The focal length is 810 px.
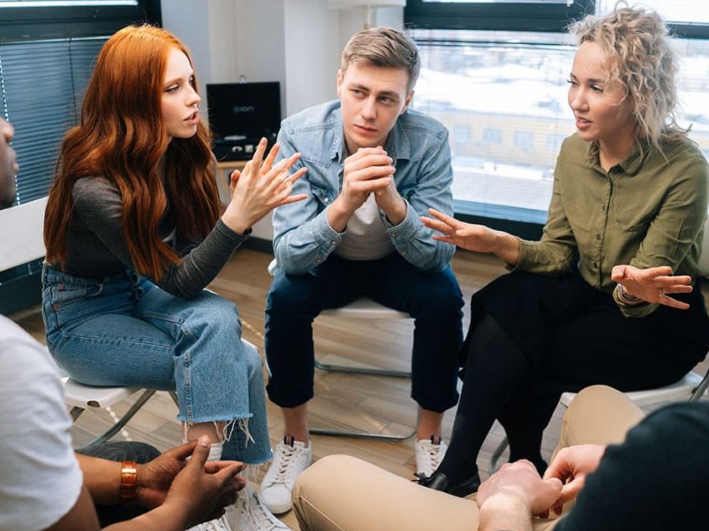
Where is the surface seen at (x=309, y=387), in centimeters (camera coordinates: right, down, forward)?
(-13, 35, 227)

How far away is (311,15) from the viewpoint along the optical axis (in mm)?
3992

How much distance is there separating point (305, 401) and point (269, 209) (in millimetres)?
636

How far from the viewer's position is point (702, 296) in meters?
2.04

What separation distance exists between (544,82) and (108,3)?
2157mm

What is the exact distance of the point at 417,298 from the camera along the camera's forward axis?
220 cm

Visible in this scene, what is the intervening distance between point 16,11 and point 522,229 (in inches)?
100

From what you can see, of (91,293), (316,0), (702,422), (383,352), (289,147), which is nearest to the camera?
(702,422)

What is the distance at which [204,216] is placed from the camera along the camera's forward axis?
2.12 metres

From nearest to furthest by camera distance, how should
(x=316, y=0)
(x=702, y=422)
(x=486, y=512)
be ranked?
1. (x=702, y=422)
2. (x=486, y=512)
3. (x=316, y=0)

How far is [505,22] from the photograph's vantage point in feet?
13.2

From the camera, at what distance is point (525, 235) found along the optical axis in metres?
4.13

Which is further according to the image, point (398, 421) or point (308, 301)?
point (398, 421)

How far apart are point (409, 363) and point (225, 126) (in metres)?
1.50

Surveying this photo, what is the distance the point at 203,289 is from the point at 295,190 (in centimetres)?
42

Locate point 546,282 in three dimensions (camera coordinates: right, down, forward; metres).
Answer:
(0.50, 0.04, 2.10)

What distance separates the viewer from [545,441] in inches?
97.9

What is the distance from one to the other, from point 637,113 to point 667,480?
1418 millimetres

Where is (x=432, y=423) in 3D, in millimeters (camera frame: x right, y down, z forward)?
(221, 450, 2282)

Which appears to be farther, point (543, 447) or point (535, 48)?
point (535, 48)

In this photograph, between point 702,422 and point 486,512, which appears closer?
point 702,422

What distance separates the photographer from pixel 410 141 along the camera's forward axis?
7.63 ft

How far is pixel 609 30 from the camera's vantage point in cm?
201
